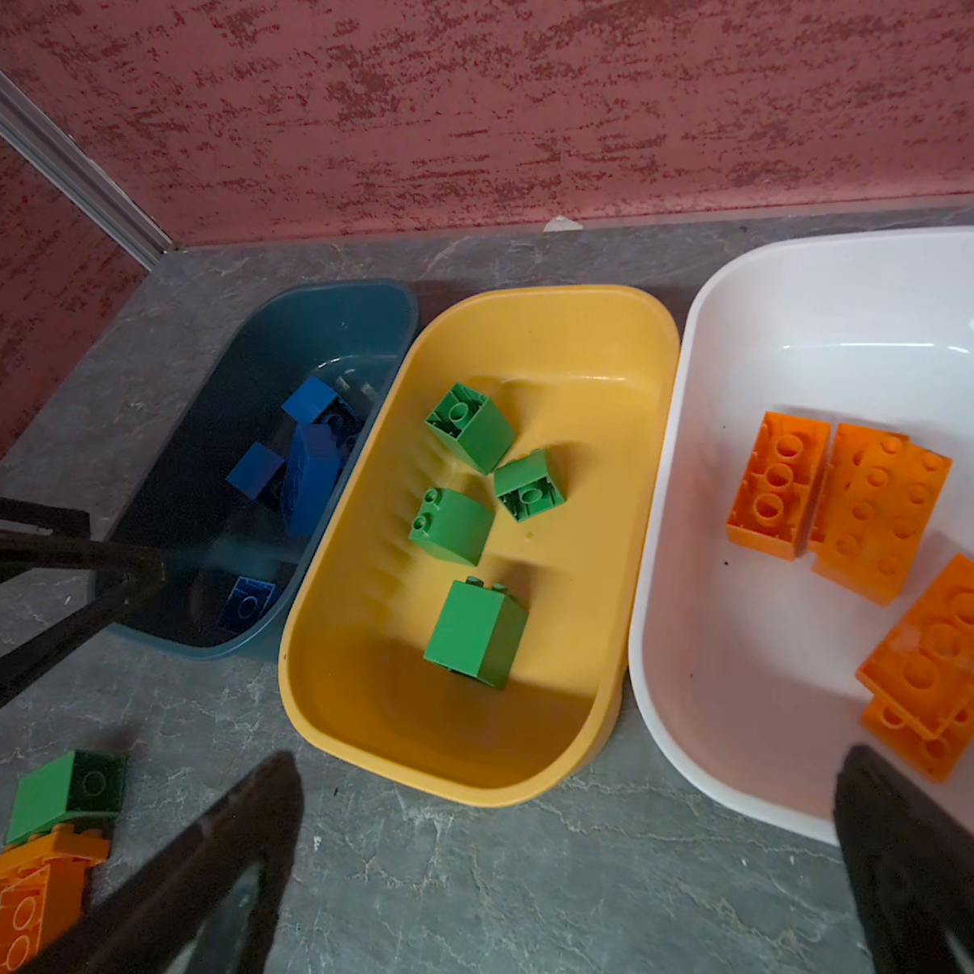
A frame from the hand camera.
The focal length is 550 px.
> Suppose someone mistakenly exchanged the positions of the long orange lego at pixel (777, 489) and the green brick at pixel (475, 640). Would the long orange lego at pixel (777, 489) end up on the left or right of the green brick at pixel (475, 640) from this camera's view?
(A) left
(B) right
(A) left
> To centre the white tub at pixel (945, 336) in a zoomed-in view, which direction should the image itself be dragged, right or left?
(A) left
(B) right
(A) left
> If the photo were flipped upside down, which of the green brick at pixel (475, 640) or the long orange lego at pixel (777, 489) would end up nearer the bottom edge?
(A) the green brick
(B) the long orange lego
(B) the long orange lego
